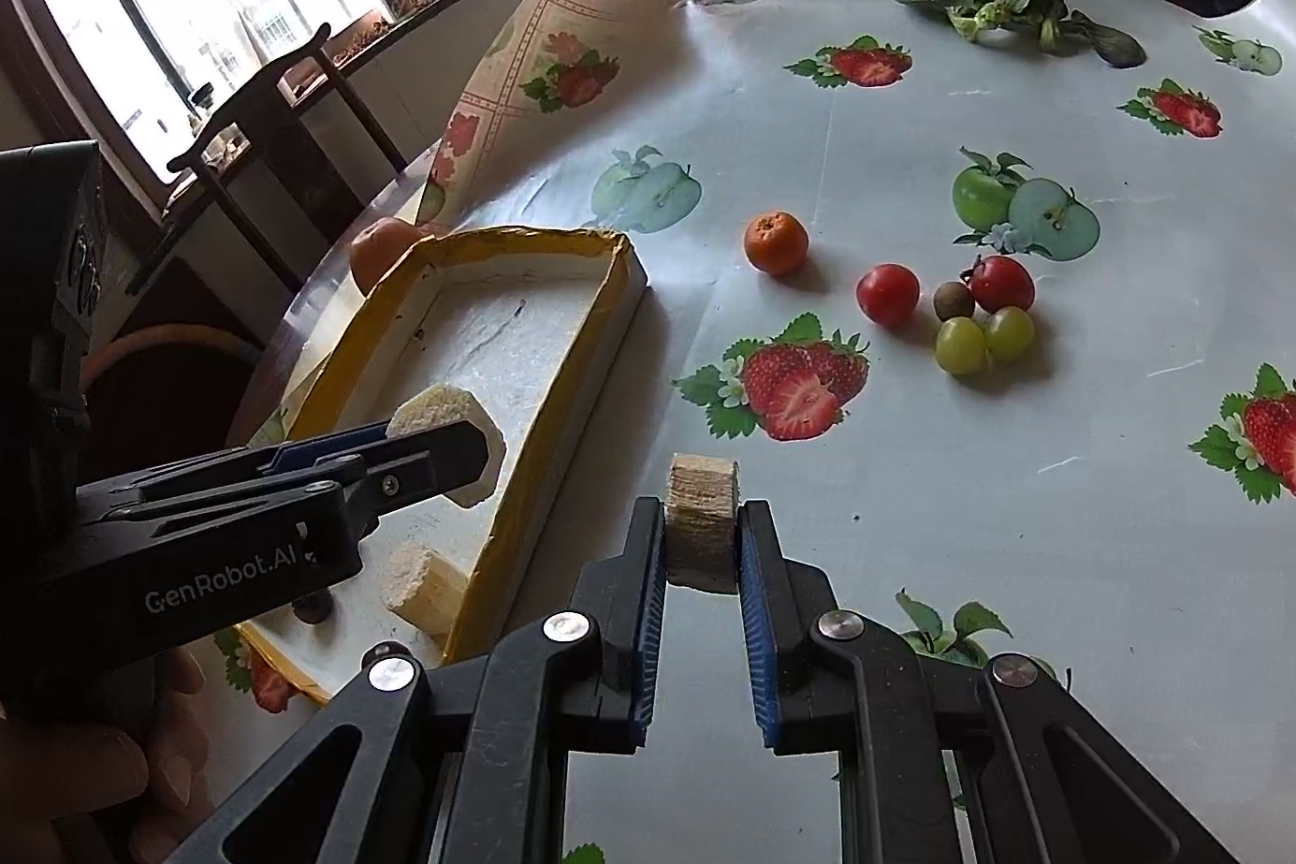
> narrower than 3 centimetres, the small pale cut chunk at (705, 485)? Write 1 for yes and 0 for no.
1
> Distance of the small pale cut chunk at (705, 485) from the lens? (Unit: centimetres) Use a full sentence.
The small pale cut chunk at (705, 485) appears at a camera distance of 12 centimetres.
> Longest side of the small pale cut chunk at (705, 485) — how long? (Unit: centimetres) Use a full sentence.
The estimated length of the small pale cut chunk at (705, 485) is 3 centimetres.
